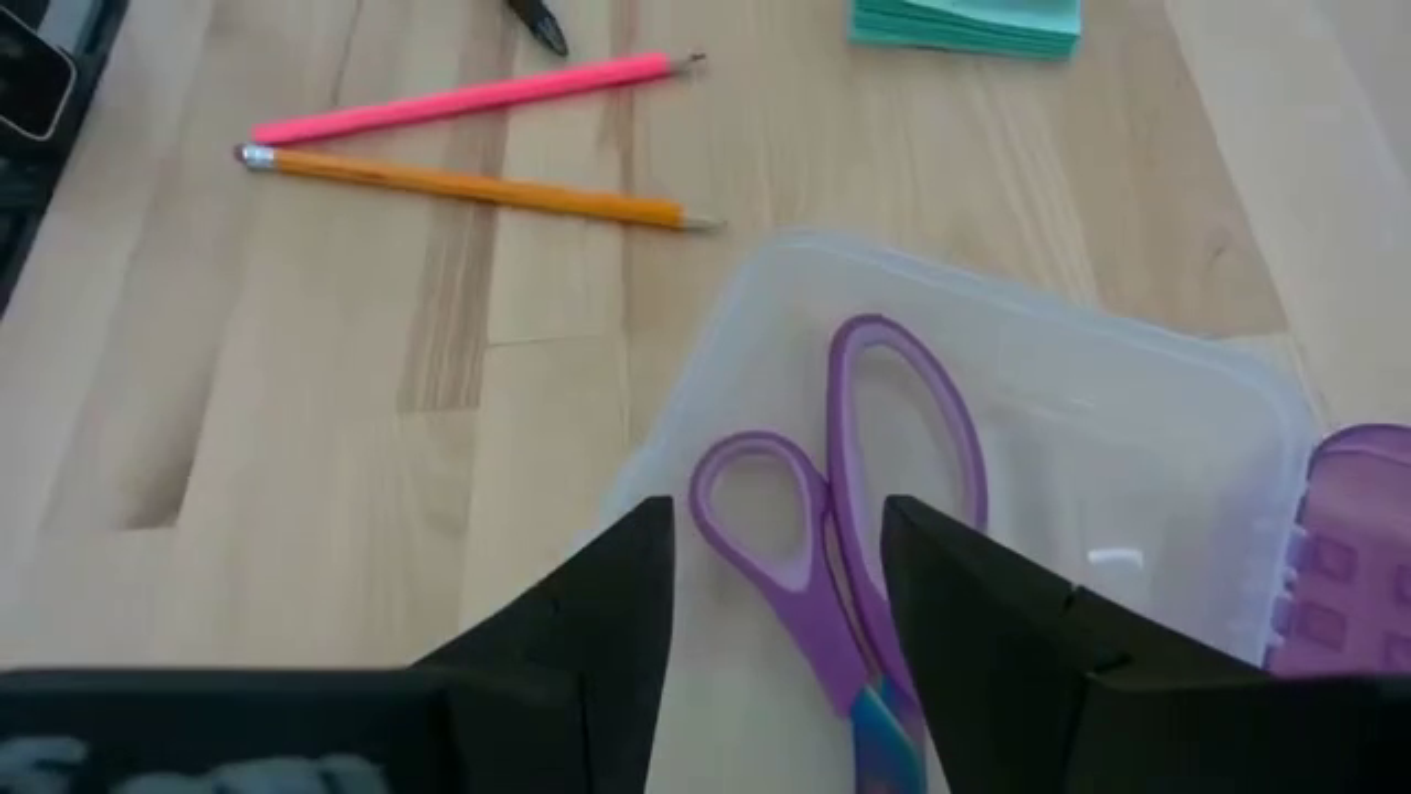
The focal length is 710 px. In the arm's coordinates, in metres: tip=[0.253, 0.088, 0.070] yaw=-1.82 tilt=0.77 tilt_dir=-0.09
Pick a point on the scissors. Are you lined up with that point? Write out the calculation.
Scissors: pixel (854, 658)
Going straight down, the gripper lands at: (798, 591)
Gap right in the image ≈ 0.012 m
Gap up in the image ≈ -0.016 m
Image right, in the arm's axes = (cos(yaw), sin(yaw)) = (cos(-1.82), sin(-1.82)) = (-0.247, -0.969)
Image up, in the arm's axes = (-sin(yaw), cos(yaw)) = (0.969, -0.247)
Move = gap right * image right + gap up * image up = 0.012 * (-0.247, -0.969) + (-0.016) * (0.969, -0.247) = (-0.018, -0.008) m
Target = tip + move = (0.253, 0.088) + (-0.018, -0.008) = (0.235, 0.080) m
Length of the move = sqrt((-0.018)^2 + (-0.008)^2) = 0.01970 m
Lined up (within 0.02 m)? 0.01970 < 0.02, so yes
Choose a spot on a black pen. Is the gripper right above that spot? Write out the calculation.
Black pen: pixel (552, 36)
Going straight down, the gripper lands at: (798, 591)
Gap right in the image ≈ -0.084 m
Gap up in the image ≈ 0.208 m
Image right, in the arm's axes = (cos(yaw), sin(yaw)) = (cos(-1.82), sin(-1.82)) = (-0.247, -0.969)
Image up, in the arm's axes = (-sin(yaw), cos(yaw)) = (0.969, -0.247)
Move = gap right * image right + gap up * image up = -0.084 * (-0.247, -0.969) + 0.208 * (0.969, -0.247) = (0.222, 0.030) m
Target = tip + move = (0.253, 0.088) + (0.222, 0.030) = (0.475, 0.118) m
Length of the move = sqrt(0.222^2 + 0.030^2) = 0.224 m
Lined up (within 0.02 m)? 0.224 >= 0.02, so no
